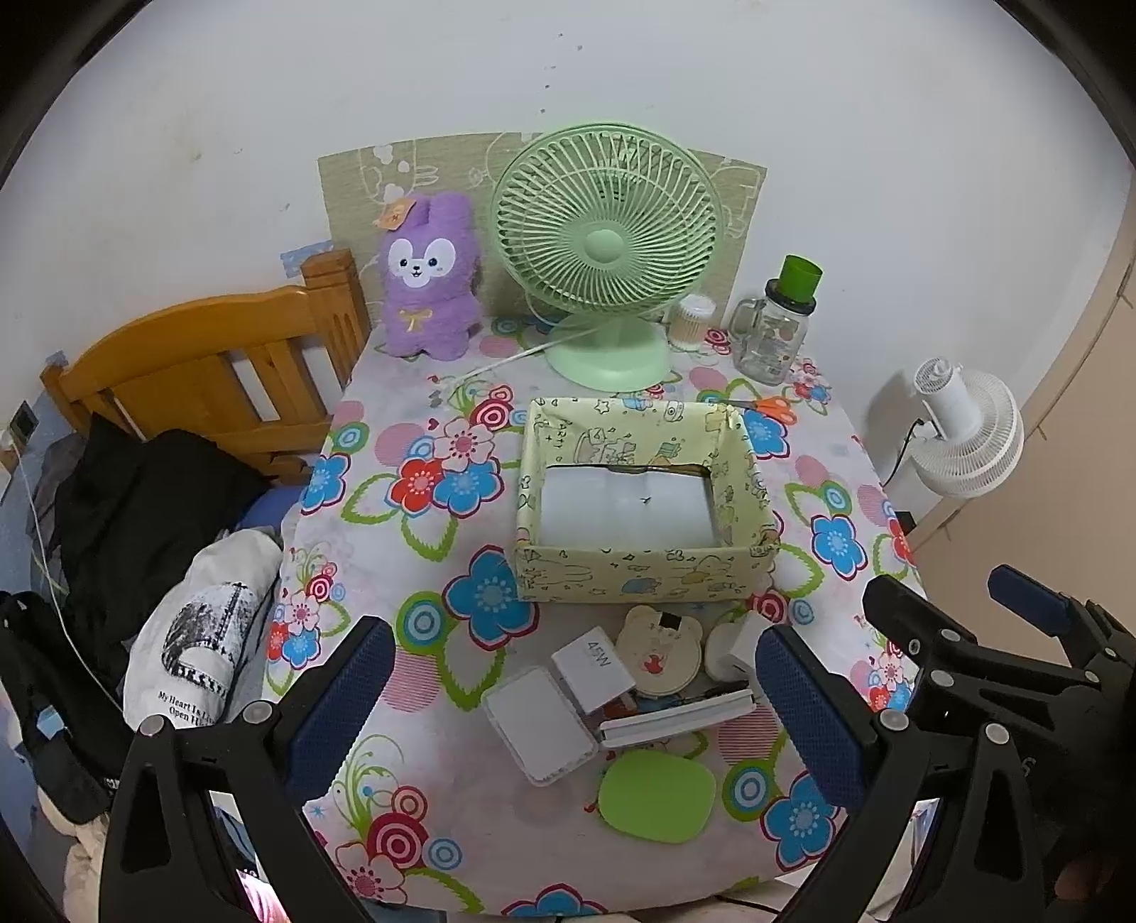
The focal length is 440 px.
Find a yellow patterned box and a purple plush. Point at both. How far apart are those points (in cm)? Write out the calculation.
Yellow patterned box: at (632, 434), depth: about 40.2 cm
Purple plush: at (427, 260), depth: about 45.4 cm
Offset across the image: about 32.5 cm
Depth offset = 45.4 - 40.2 = 5.2 cm
Total distance = sqrt(offset across the image^2 + depth offset^2) = sqrt(32.5^2 + 5.2^2) = 32.9 cm
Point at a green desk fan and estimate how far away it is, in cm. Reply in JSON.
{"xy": [605, 219], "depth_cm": 31.4}
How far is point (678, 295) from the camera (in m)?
0.40
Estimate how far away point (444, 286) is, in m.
0.47
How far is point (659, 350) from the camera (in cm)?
56.0
